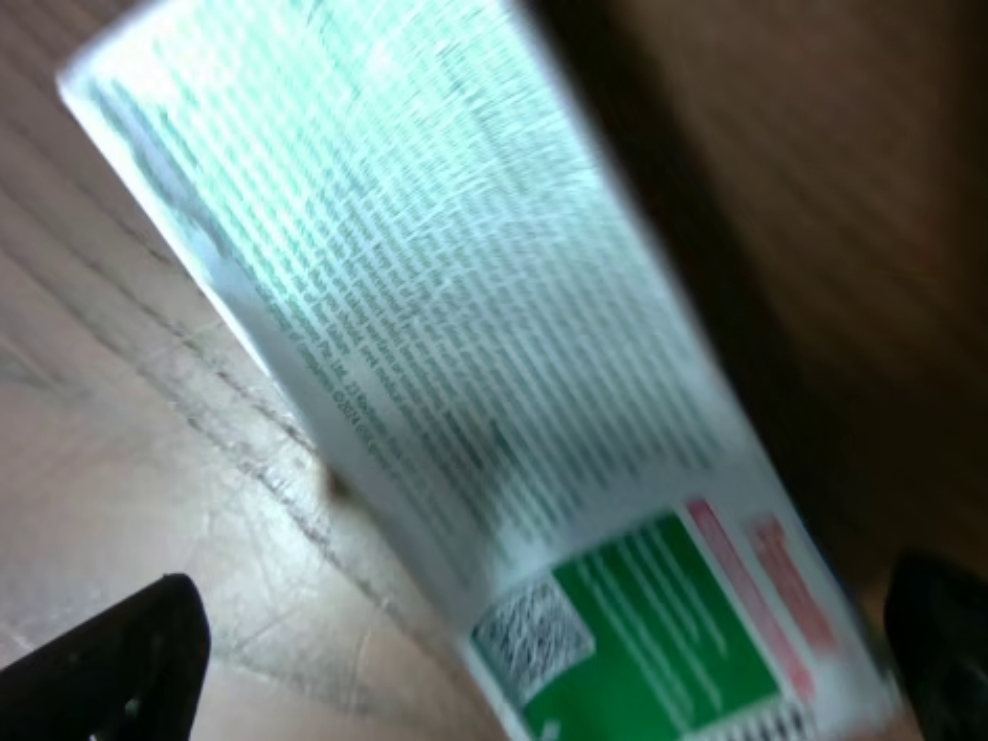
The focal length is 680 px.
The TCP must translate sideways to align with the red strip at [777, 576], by 3.3 centimetres right.
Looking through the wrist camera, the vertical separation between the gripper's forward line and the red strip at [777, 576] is 1.0 centimetres up.
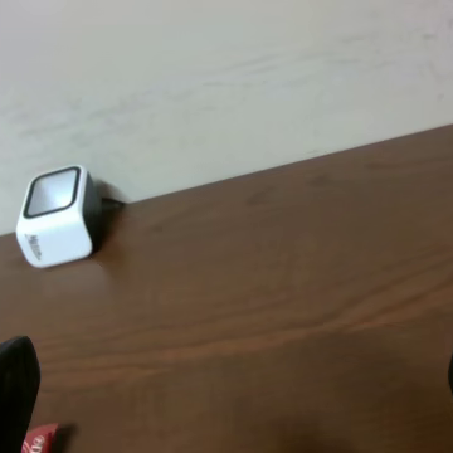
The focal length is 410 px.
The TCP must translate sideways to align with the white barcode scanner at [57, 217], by 21.9 centimetres left.
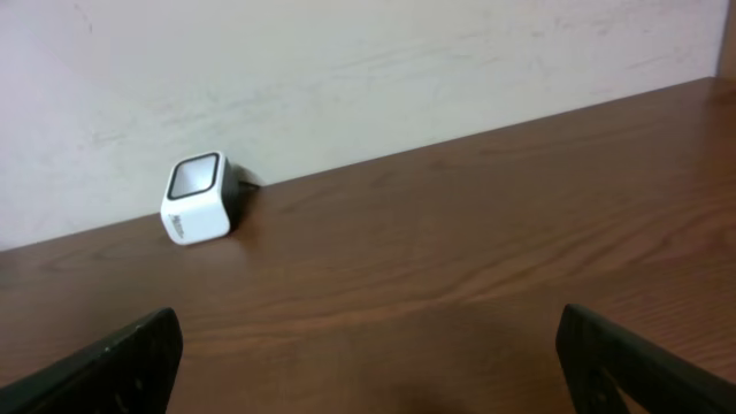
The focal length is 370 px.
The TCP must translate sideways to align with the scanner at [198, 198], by 21.9 centimetres left.
